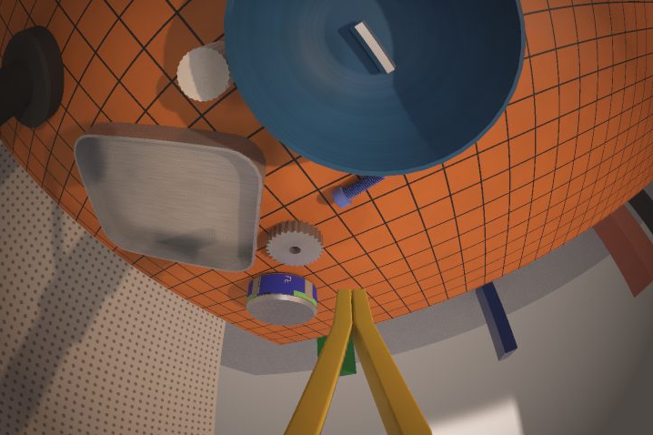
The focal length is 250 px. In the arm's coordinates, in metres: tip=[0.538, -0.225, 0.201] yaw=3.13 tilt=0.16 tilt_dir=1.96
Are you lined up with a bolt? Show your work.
Bolt: at (348, 192)
Spot straight below the gripper: (334, 172)
Error right in the image ≈ 0.010 m
Error up in the image ≈ -0.012 m
Image right, in the arm's axes = (cos(yaw), sin(yaw)) = (cos(3.13), sin(3.13)) = (-1.000, 0.012)
Image up, in the arm's axes = (-sin(yaw), cos(yaw)) = (-0.012, -1.000)
Move = error right × image right + error up × image up = 0.010 × (-1.000, 0.012) + (-0.012) × (-0.012, -1.000) = (-0.010, 0.012) m
Goal = tip + move = (0.538, -0.225) + (-0.010, 0.012) = (0.528, -0.213) m
Length of the move = √((-0.010)² + 0.012²) = 0.016 m
Lined up (within 0.02 m)? 0.016 < 0.02, so yes
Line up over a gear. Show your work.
Gear: at (295, 237)
Spot straight below the gripper: (334, 172)
Error right in the image ≈ -0.034 m
Error up in the image ≈ -0.057 m
Image right, in the arm's axes = (cos(yaw), sin(yaw)) = (cos(3.13), sin(3.13)) = (-1.000, 0.012)
Image up, in the arm's axes = (-sin(yaw), cos(yaw)) = (-0.012, -1.000)
Move = error right × image right + error up × image up = -0.034 × (-1.000, 0.012) + (-0.057) × (-0.012, -1.000) = (0.035, 0.057) m
Goal = tip + move = (0.538, -0.225) + (0.035, 0.057) = (0.573, -0.168) m
Length of the move = √(0.035² + 0.057²) = 0.067 m
Already lined up (within 0.02 m)? 0.067 ≥ 0.02, so no
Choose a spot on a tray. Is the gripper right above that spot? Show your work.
Tray: at (175, 191)
Spot straight below the gripper: (334, 172)
Error right in the image ≈ -0.134 m
Error up in the image ≈ -0.007 m
Image right, in the arm's axes = (cos(yaw), sin(yaw)) = (cos(3.13), sin(3.13)) = (-1.000, 0.012)
Image up, in the arm's axes = (-sin(yaw), cos(yaw)) = (-0.012, -1.000)
Move = error right × image right + error up × image up = -0.134 × (-1.000, 0.012) + (-0.007) × (-0.012, -1.000) = (0.134, 0.005) m
Goal = tip + move = (0.538, -0.225) + (0.134, 0.005) = (0.672, -0.220) m
Length of the move = √(0.134² + 0.005²) = 0.134 m
Lined up (within 0.02 m)? 0.134 ≥ 0.02, so no
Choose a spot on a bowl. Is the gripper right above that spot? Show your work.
Bowl: at (362, 105)
Spot straight below the gripper: (334, 172)
Error right in the image ≈ 0.014 m
Error up in the image ≈ 0.057 m
Image right, in the arm's axes = (cos(yaw), sin(yaw)) = (cos(3.13), sin(3.13)) = (-1.000, 0.012)
Image up, in the arm's axes = (-sin(yaw), cos(yaw)) = (-0.012, -1.000)
Move = error right × image right + error up × image up = 0.014 × (-1.000, 0.012) + 0.057 × (-0.012, -1.000) = (-0.015, -0.057) m
Goal = tip + move = (0.538, -0.225) + (-0.015, -0.057) = (0.523, -0.282) m
Length of the move = √((-0.015)² + (-0.057)²) = 0.059 m
Lined up (within 0.02 m)? 0.059 ≥ 0.02, so no
